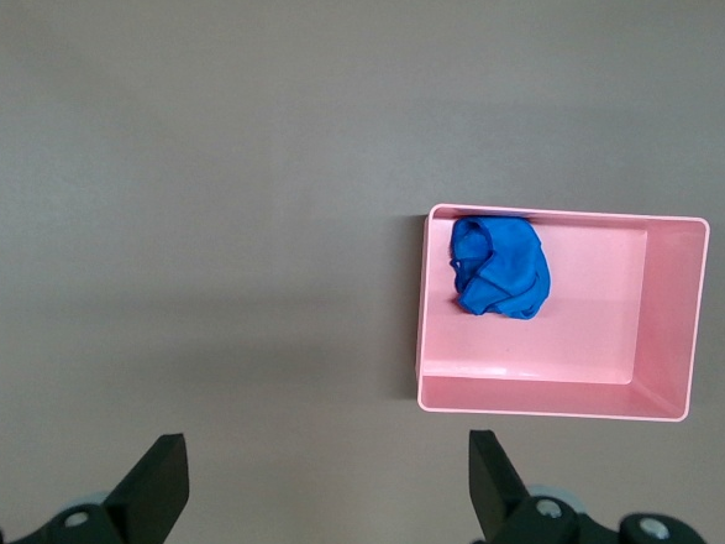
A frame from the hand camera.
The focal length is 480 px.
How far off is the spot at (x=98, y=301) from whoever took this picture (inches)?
approximately 25.6 in
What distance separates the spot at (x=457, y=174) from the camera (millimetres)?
approximately 634 mm
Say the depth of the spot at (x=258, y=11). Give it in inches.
approximately 23.9 in
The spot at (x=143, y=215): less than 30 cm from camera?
no
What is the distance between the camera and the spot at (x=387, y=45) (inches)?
approximately 24.2 in
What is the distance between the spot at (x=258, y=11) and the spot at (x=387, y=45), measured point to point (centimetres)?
approximately 17.1 cm
